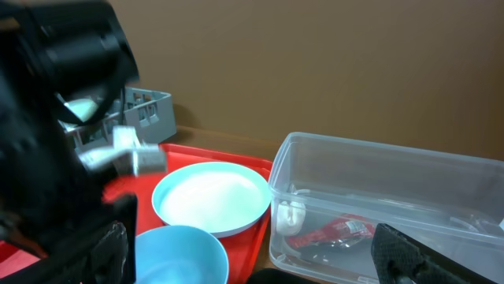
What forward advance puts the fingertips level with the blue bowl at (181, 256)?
Looks like 13.8 cm.
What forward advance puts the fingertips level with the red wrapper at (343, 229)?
Looks like 15.5 cm.
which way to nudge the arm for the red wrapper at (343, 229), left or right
Right, that's it.
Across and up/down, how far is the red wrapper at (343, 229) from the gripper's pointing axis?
Shift 10.8 cm to the right and 14.4 cm down.
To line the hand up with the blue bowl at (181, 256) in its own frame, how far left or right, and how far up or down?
In the tool frame, pointing the fingers straight at the blue bowl at (181, 256) calls for a shift of 7.9 cm to the left and 17.1 cm down.
